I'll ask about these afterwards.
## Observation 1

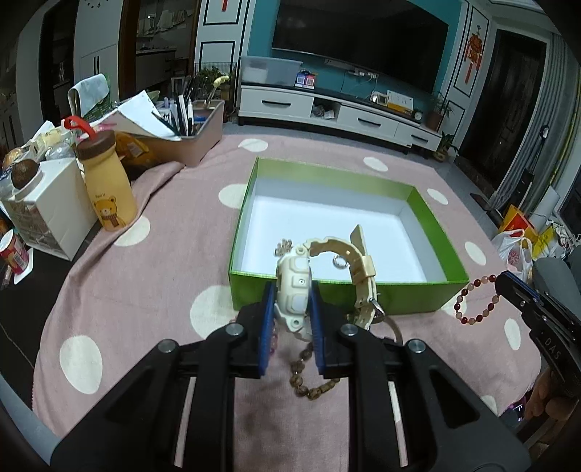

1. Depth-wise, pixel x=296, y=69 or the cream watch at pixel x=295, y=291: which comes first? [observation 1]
the cream watch at pixel x=295, y=291
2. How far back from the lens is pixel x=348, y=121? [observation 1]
about 1.73 metres
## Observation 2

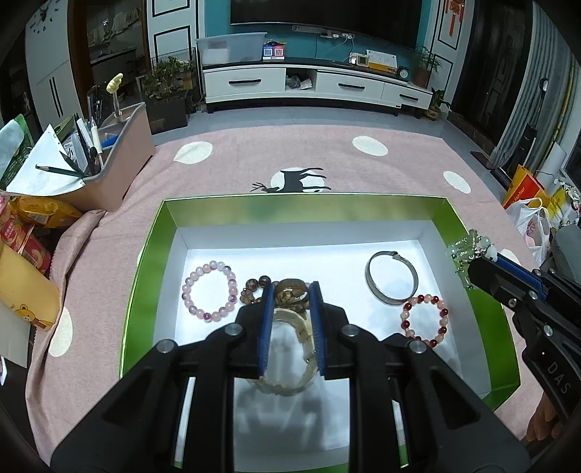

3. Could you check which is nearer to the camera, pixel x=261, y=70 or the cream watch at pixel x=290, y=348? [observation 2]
the cream watch at pixel x=290, y=348
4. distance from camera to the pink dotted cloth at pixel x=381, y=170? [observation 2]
about 0.34 metres
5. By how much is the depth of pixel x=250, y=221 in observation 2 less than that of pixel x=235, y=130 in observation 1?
1.45 metres
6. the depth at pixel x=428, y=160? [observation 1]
about 2.09 metres
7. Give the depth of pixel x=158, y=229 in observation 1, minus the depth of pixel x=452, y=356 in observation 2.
0.13 metres
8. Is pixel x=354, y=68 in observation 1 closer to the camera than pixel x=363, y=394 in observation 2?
no
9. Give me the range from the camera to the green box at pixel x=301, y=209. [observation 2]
about 0.18 metres
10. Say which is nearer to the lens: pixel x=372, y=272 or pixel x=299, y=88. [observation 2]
pixel x=372, y=272
